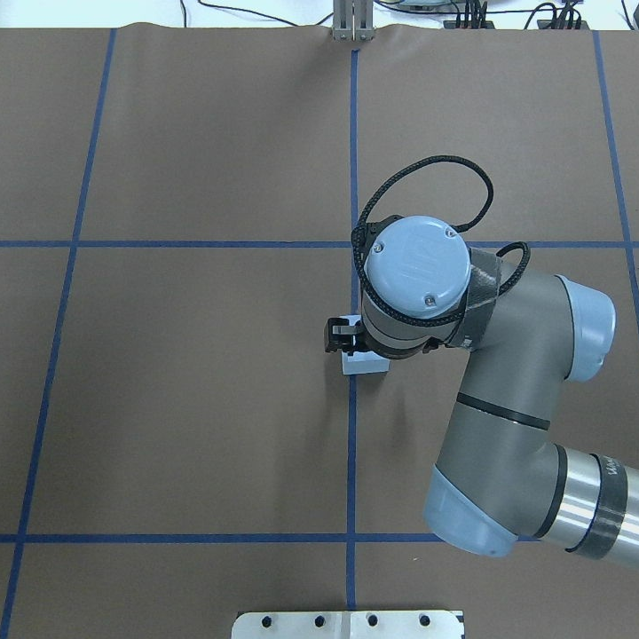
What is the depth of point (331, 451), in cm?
79.4
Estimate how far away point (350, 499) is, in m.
0.773
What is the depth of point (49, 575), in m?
0.736
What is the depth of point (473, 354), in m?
0.486
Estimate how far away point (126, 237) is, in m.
0.898
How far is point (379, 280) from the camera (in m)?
0.448
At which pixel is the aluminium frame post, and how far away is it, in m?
(352, 19), 0.991 m
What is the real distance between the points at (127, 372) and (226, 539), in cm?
25.7
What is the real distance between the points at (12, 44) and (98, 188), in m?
0.329
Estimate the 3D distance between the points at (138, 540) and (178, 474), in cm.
8.8
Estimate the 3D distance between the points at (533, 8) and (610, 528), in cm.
104.7
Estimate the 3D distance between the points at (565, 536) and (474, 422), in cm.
10.8
